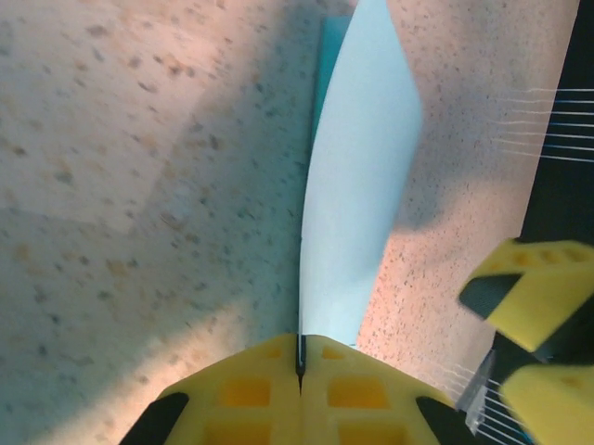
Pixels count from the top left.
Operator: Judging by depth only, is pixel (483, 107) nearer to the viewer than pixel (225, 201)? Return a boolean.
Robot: false
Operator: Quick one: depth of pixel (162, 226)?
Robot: about 8.6 cm
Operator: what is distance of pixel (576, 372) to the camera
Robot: about 11.0 cm
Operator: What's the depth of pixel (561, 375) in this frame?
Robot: about 11.0 cm
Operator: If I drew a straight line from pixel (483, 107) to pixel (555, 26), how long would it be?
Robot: about 26.7 cm
